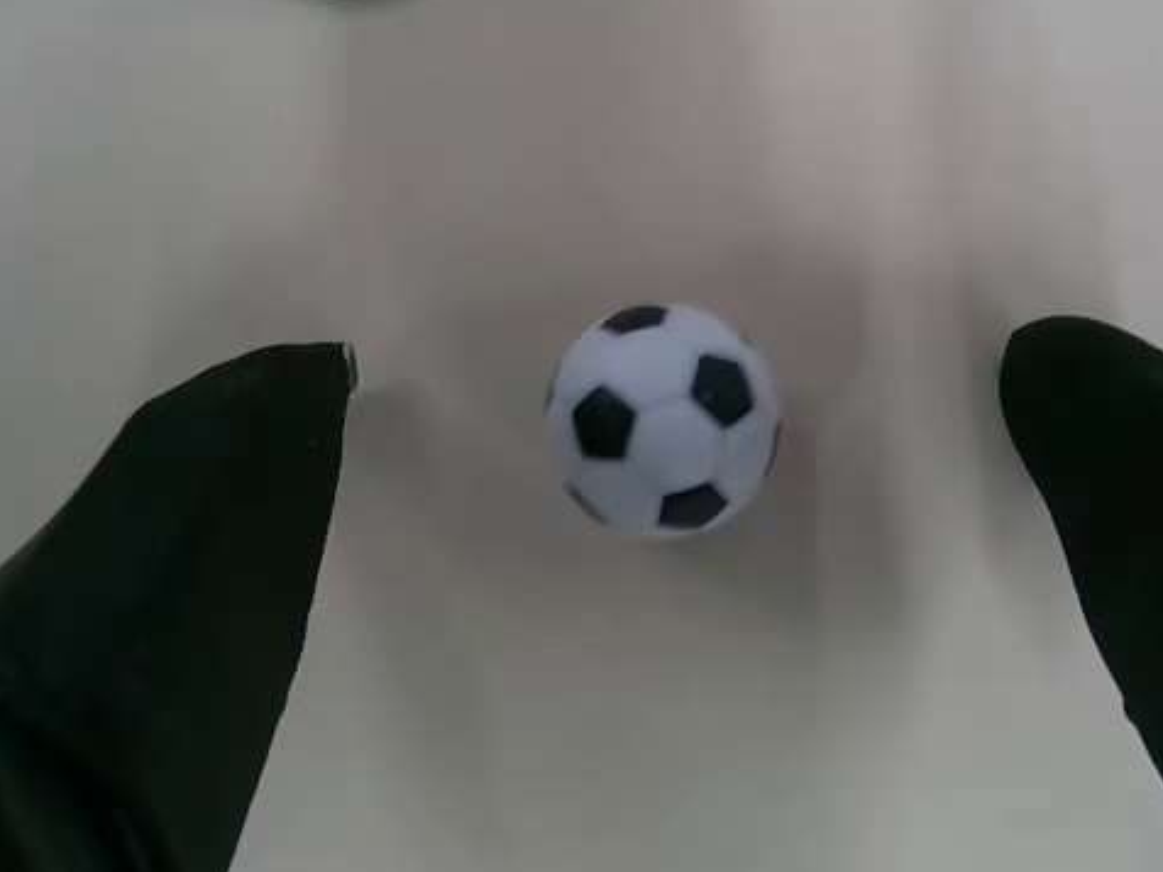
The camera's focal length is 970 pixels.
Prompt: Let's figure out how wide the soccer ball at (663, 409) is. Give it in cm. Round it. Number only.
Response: 2

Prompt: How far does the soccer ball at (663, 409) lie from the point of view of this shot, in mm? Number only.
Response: 89

